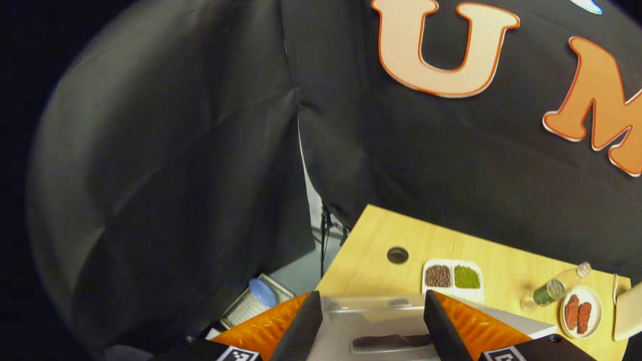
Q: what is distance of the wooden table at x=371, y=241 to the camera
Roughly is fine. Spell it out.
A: twenty-three inches
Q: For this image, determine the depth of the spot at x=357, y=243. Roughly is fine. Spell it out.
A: twenty-two inches
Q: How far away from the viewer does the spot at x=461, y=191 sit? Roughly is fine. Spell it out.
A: twenty-two inches
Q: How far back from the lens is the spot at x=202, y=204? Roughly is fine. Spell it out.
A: twenty-three inches
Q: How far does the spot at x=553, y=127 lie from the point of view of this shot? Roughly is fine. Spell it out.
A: twelve inches
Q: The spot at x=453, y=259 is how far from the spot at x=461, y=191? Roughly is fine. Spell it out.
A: nine inches
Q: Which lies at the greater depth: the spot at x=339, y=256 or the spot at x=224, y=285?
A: the spot at x=224, y=285
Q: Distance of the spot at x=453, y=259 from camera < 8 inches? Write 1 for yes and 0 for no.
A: 0
